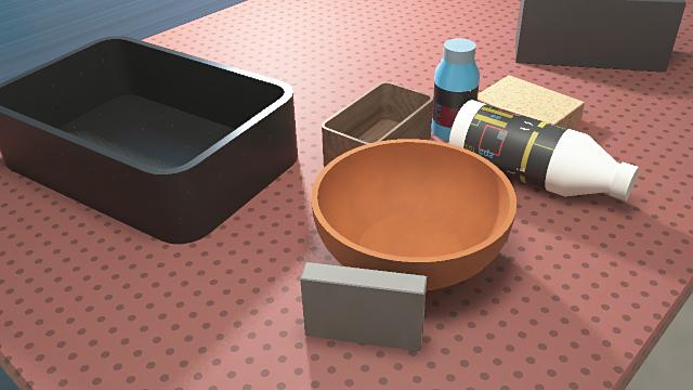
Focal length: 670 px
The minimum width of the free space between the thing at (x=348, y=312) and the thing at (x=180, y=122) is 5.2 in.
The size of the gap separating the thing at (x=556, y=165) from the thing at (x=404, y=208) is 1.9 in.
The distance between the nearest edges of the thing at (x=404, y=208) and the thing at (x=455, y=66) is 3.8 in.
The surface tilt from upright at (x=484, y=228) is 41°.
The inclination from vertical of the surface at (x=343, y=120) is 0°.
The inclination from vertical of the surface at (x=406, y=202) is 51°.
